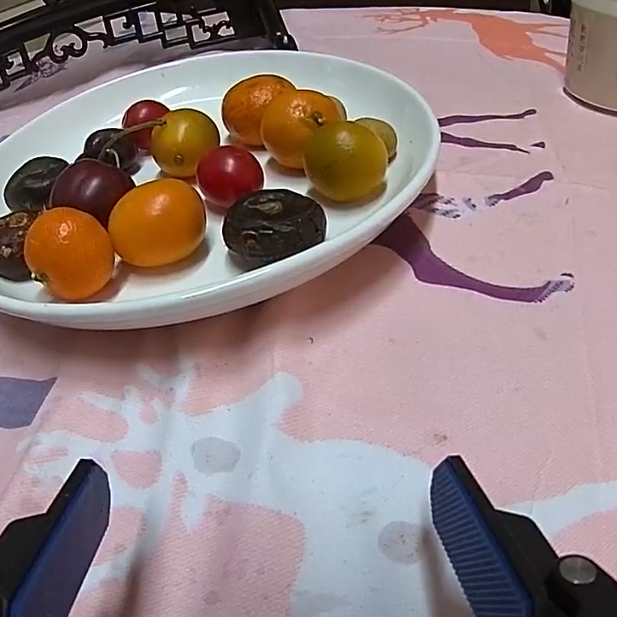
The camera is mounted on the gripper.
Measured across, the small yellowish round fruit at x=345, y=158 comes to 3.6 cm.
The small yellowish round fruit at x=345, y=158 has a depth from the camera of 21.4 cm.
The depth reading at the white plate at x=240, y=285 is 16.4 cm.
